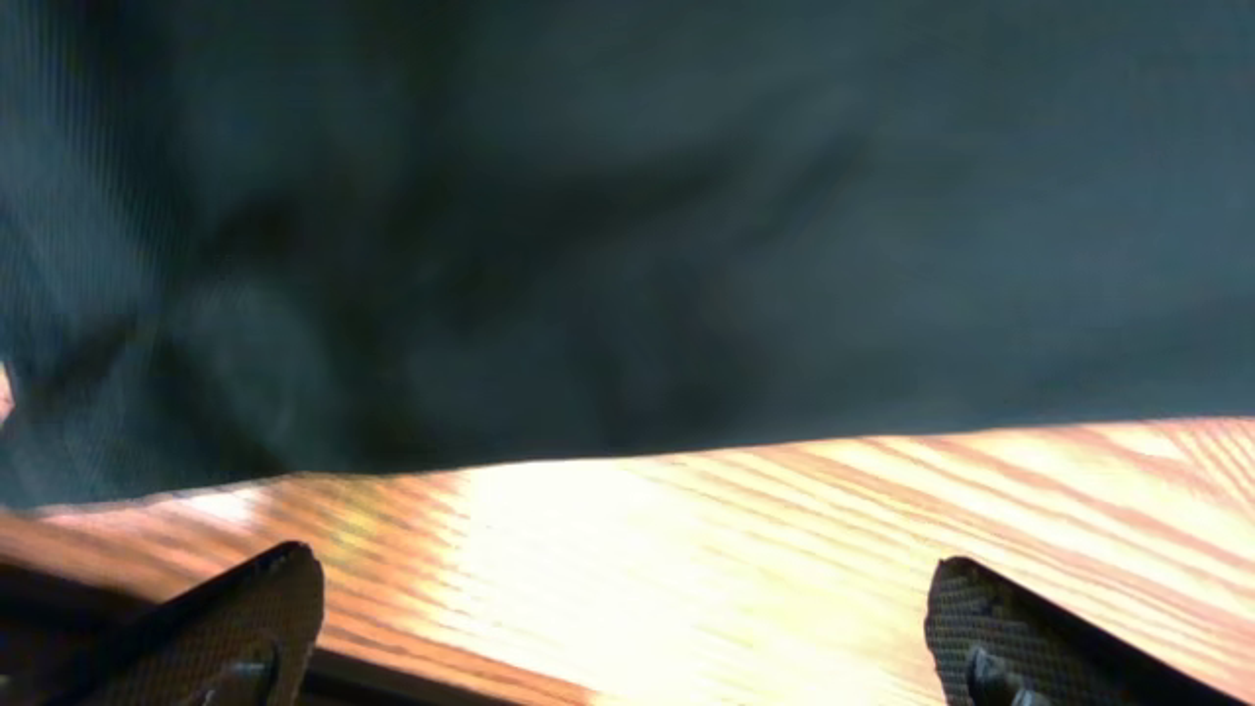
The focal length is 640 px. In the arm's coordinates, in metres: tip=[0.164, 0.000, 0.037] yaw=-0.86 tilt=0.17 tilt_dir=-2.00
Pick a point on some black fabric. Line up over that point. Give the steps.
Black fabric: at (416, 236)
Spot straight below the gripper: (609, 378)
Offset right in the picture ≈ -0.035 m
Offset up in the picture ≈ 0.033 m
Picture right, in the arm's axes = (cos(yaw), sin(yaw)) = (cos(-0.86), sin(-0.86)) = (0.652, -0.758)
Picture up, in the arm's axes = (-sin(yaw), cos(yaw)) = (0.758, 0.652)
Move = offset right * picture right + offset up * picture up = -0.035 * (0.652, -0.758) + 0.033 * (0.758, 0.652) = (0.002, 0.048) m
New position = tip + move = (0.164, 0.000) + (0.002, 0.048) = (0.166, 0.048) m
Length of the move = sqrt(0.002^2 + 0.048^2) = 0.048 m
Already lined up (within 0.02 m)? 0.048 >= 0.02, so no
